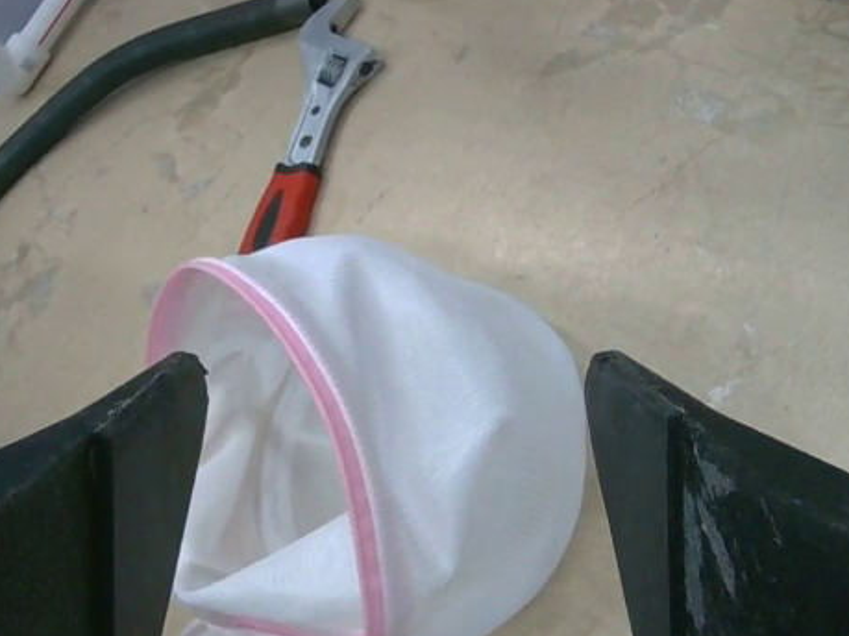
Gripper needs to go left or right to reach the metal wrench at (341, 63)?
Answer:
left
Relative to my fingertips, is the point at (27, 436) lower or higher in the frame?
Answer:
lower
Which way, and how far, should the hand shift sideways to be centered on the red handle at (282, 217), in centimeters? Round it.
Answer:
left by 6 cm
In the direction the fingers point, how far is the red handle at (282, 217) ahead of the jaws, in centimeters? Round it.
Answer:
about 22 cm
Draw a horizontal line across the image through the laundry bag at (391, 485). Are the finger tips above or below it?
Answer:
above
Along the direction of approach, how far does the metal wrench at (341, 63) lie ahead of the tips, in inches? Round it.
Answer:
about 12 in
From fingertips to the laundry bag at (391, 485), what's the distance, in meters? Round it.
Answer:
about 0.08 m
